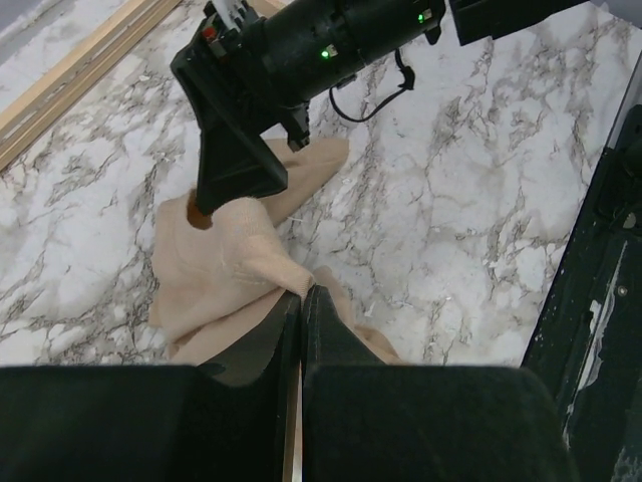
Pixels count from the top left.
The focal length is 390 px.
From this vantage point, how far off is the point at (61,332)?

390mm.

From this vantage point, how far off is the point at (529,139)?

527mm.

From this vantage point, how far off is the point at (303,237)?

449mm.

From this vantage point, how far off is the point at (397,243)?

461mm.

